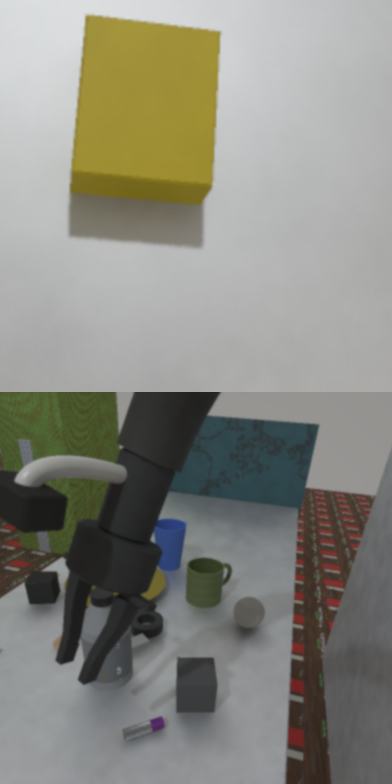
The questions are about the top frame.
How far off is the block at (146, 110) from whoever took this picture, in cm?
28.0 cm

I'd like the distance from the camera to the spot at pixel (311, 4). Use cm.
33.2 cm

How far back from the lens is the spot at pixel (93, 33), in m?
0.284 m

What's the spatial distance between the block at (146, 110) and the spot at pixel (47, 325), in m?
0.082 m

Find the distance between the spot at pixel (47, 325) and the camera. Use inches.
11.1 in

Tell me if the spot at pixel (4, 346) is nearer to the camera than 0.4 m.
yes

